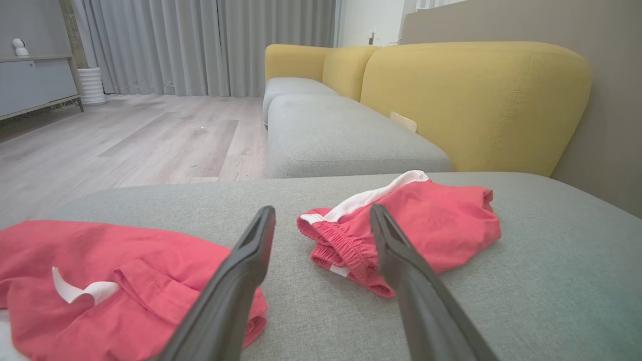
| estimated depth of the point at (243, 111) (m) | 2.582 |
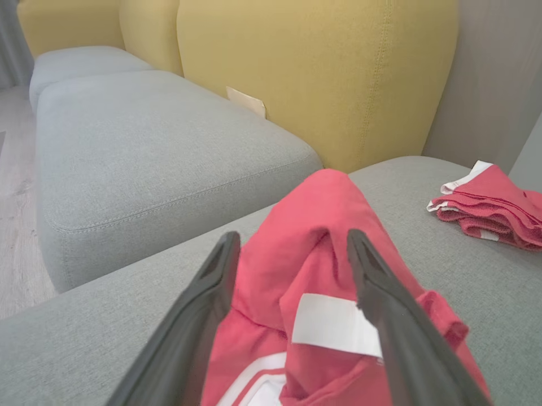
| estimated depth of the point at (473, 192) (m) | 0.328 |
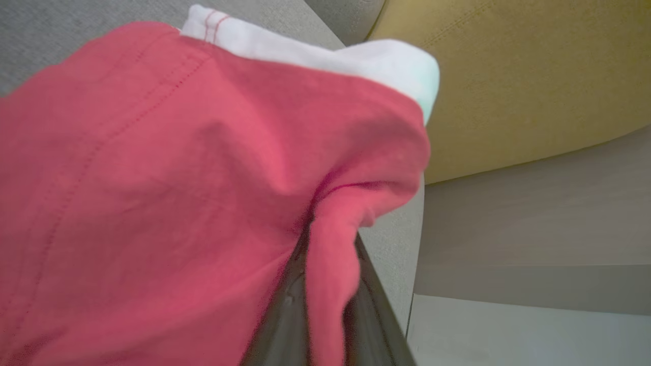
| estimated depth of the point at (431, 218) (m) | 0.529 |
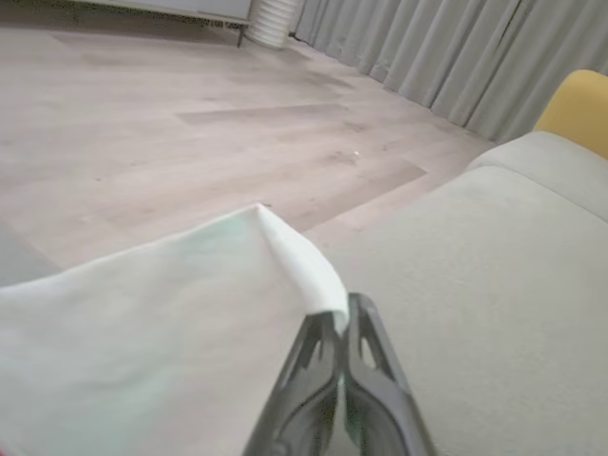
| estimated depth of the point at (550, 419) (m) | 0.453 |
